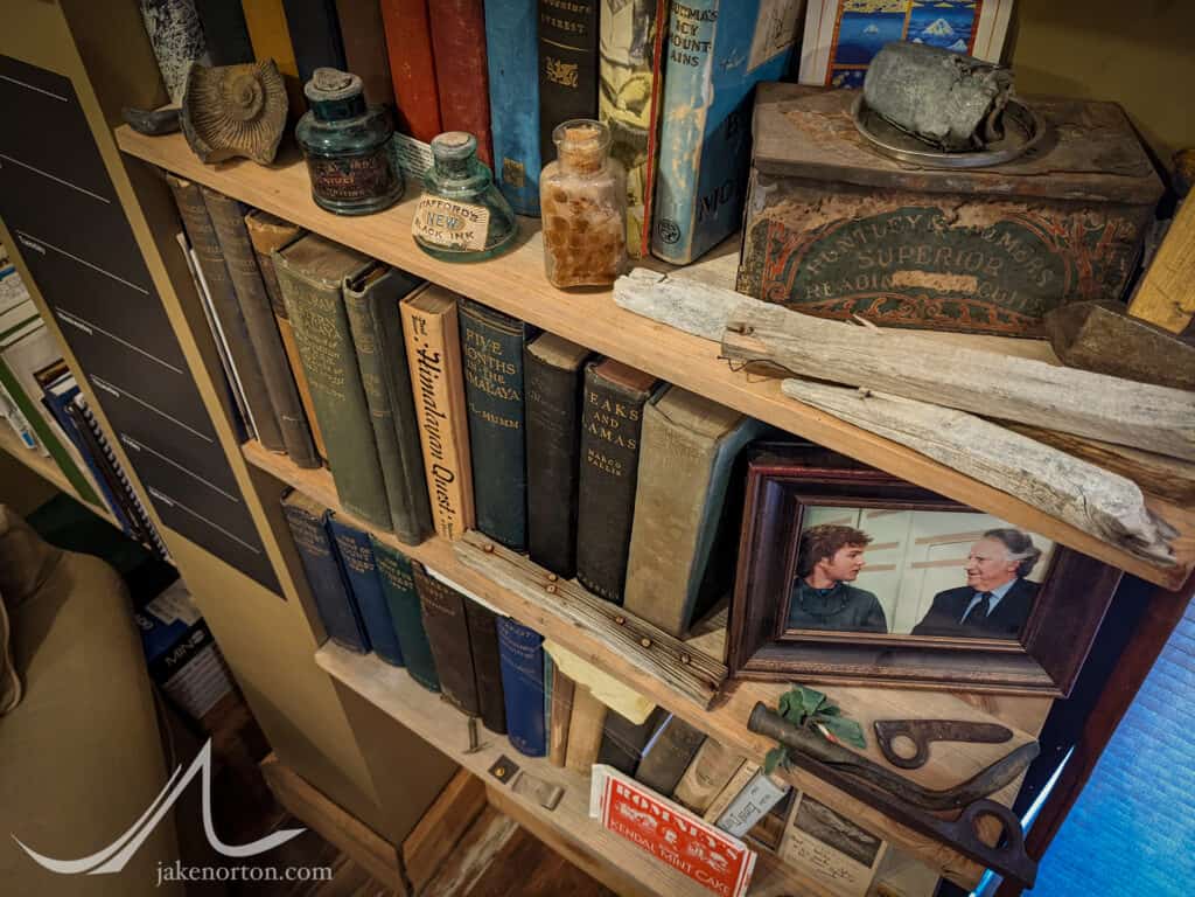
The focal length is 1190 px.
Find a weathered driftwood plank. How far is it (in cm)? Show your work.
Pixel: (1006, 465)
Endpoints: (791, 380), (1175, 534)
Size in the image = √((1175 − 791)² + (534 − 380)²) = 414 px
Actual size ≈ 23.2 cm
Depth = focal length × actual size / size in the image = 1190 × 23.2 / 414 = 66.7 cm
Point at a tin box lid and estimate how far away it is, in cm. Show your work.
Pixel: (1042, 172)
Endpoints: (755, 133), (1153, 168)
Size in the image = √((1153 − 755)² + (168 − 133)²) = 400 px
Actual size ≈ 23.2 cm
Depth = focal length × actual size / size in the image = 1190 × 23.2 / 400 = 69.0 cm
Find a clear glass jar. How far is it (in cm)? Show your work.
Pixel: (584, 207)
Endpoints: (582, 118), (585, 285)
Size in the image = √((585 − 582)² + (285 − 118)²) = 167 px
Actual size ≈ 10.7 cm
Depth = focal length × actual size / size in the image = 1190 × 10.7 / 167 = 76.2 cm
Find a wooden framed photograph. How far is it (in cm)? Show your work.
Pixel: (902, 586)
Endpoints: (741, 550), (1096, 630)
Size in the image = √((1096 − 741)² + (630 − 550)²) = 364 px
Actual size ≈ 26.5 cm
Depth = focal length × actual size / size in the image = 1190 × 26.5 / 364 = 86.6 cm
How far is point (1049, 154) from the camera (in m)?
0.689
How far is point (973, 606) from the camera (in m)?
0.869
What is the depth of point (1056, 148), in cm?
69.3
